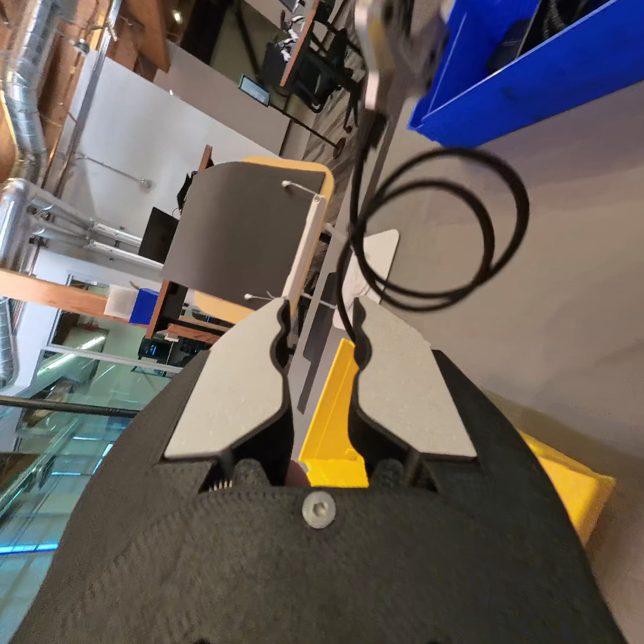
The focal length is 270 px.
Report the depth value at the yellow bin at 331,418. Answer in centimeters. No need to be exact.
About 44 cm.

Let me know the depth of pixel 606,18. Answer in centimeters. No need to be exact.
About 22 cm.

Work out how far the grey counter at 540,313 is from the yellow bin at 331,418. Answer in centimeters. No need to be exact.
About 31 cm.

Between pixel 357,302 and the blue bin at 522,87, which is further from where the shot was taken?
The blue bin at 522,87.

Taking depth into account, what's the distance between pixel 606,18 and the blue bin at 522,87 (centimeters)? No need to be exact.
About 8 cm.

how far away is the grey counter at 540,313 from the camera in this shot
Answer in centimeters. No need to be exact.
About 28 cm.

Say which is more distant from the camera: pixel 289,48 or pixel 28,147.
Pixel 28,147.

